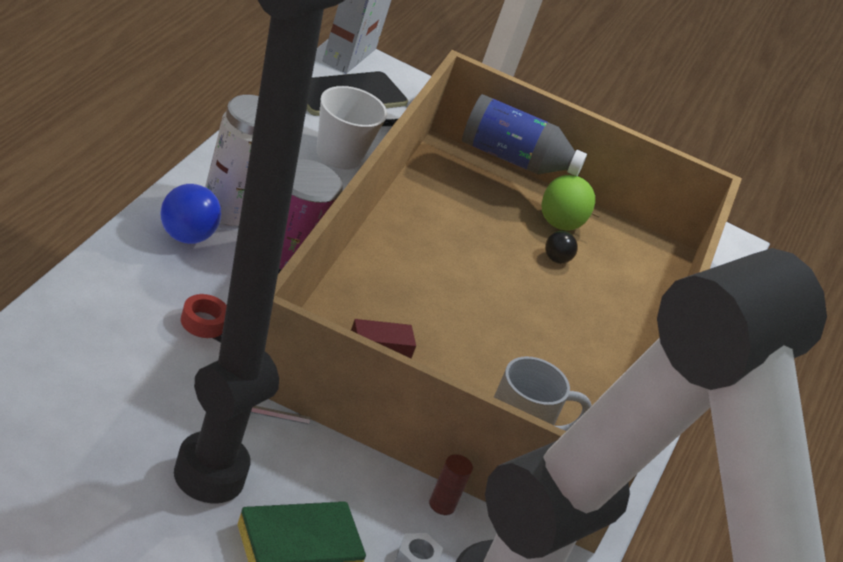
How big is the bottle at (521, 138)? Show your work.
Real span ≈ 15.1 cm
Edge pixels: (469, 116), (581, 164)
Apparent span = √((581 − 469)² + (164 − 116)²) = 122 px
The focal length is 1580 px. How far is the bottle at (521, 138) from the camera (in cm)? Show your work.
Depth = focal length × real span ÷ apparent span = 1580 × 15.1 ÷ 122 = 195.6 cm
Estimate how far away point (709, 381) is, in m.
1.16
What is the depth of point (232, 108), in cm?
173.0
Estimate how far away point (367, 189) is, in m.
1.80
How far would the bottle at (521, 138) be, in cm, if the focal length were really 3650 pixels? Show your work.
Depth = focal length × real span ÷ apparent span = 3650 × 15.1 ÷ 122 = 451.8 cm
